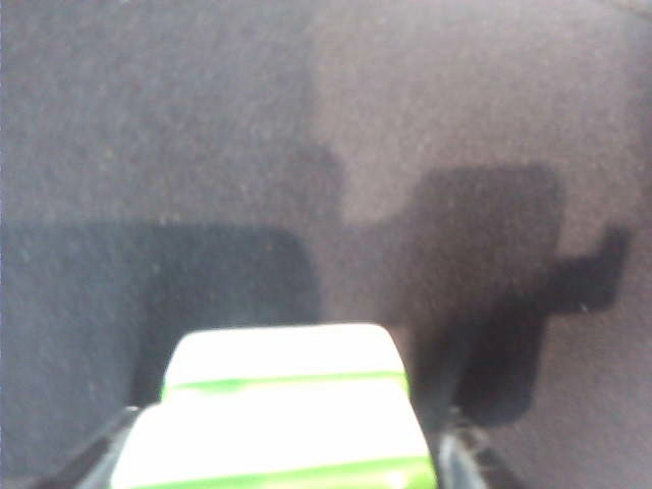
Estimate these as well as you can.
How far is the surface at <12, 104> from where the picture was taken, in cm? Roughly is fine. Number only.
8
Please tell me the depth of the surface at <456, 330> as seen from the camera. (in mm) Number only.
105
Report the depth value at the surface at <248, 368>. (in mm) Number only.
81
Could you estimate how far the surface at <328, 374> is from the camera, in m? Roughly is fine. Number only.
0.08
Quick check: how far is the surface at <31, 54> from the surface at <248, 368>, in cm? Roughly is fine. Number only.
6
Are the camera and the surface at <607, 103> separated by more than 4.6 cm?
Yes
